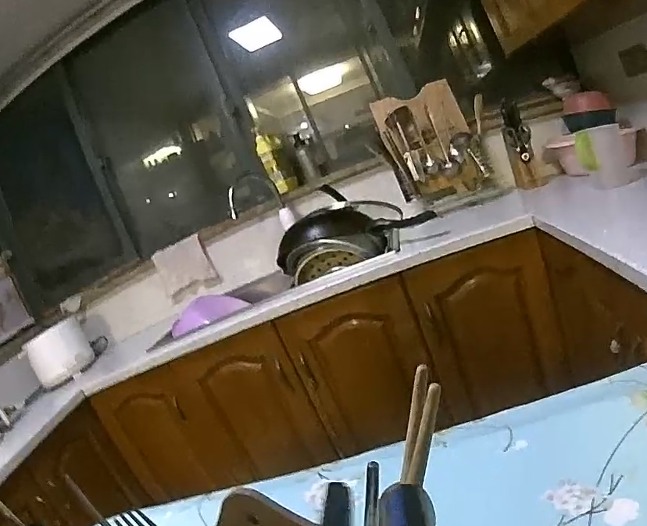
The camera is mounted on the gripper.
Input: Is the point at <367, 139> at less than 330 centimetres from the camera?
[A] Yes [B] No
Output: A
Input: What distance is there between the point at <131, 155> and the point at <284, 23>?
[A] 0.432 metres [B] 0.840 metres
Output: B
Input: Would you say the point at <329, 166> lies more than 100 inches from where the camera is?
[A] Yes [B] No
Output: B
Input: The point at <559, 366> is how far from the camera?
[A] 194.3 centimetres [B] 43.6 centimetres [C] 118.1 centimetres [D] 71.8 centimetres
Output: C
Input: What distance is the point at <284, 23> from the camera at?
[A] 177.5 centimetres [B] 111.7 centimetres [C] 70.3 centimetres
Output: A
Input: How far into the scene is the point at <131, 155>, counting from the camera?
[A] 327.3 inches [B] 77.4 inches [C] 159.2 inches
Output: B
